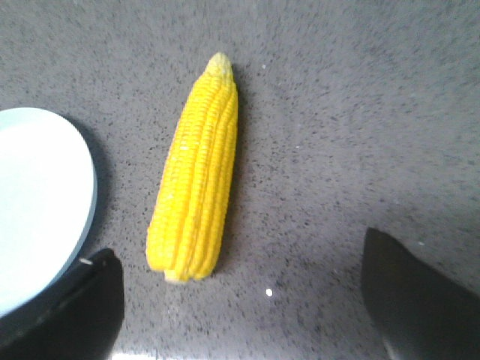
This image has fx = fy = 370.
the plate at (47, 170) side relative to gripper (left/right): left
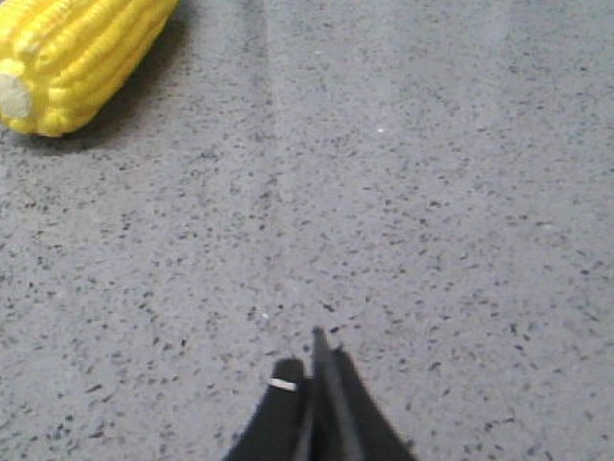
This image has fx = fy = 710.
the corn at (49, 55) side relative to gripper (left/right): left
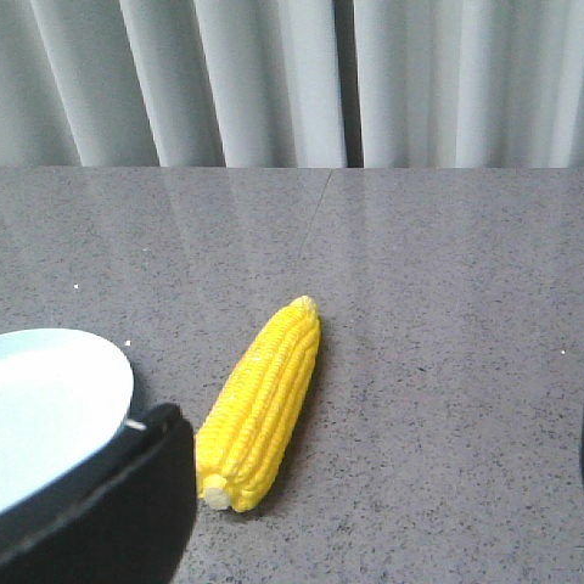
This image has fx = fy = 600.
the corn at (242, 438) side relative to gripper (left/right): left
